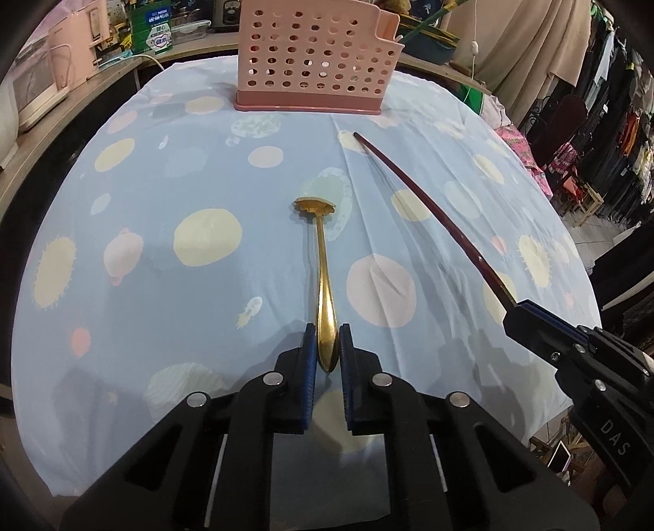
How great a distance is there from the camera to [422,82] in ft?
1.476

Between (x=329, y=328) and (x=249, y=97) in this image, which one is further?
(x=249, y=97)

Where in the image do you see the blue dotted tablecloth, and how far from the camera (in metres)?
(163, 253), 0.135 metres

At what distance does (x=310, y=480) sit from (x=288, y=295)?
4.02 inches

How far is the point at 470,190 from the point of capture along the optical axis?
22.6 centimetres

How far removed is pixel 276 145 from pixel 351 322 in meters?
0.166

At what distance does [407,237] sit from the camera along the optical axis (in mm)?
175

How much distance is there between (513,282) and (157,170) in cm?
32.2

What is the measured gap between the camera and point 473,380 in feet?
0.421

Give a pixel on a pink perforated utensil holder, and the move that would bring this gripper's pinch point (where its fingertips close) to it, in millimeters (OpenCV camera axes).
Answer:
(312, 61), offset (-16, -247, 68)

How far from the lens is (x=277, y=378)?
0.254ft

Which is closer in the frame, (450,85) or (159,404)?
(159,404)

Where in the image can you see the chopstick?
[440, 214]

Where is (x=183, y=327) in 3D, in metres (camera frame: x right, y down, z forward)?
(-0.078, 0.034, 0.117)

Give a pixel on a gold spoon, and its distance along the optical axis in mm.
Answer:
[323,261], 148 mm

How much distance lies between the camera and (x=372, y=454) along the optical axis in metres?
0.101

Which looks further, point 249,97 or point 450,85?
point 450,85

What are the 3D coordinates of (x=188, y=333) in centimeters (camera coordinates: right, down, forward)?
(-7.4, 3.7, 11.6)

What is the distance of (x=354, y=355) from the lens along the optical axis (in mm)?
95

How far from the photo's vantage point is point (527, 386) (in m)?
0.130

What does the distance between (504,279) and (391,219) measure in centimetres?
11.1
